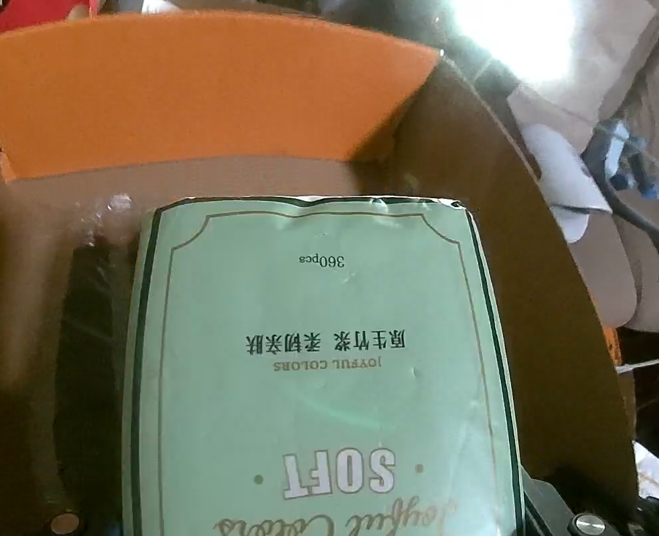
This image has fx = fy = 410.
From the viewpoint of this photo, the green tissue pack at pixel (324, 433) is seven centimetres away.
From the viewpoint of this photo, the orange cardboard box at pixel (210, 98) is nineteen centimetres away.
From the viewpoint of this photo, the spot at pixel (55, 415) is fourteen centimetres away.
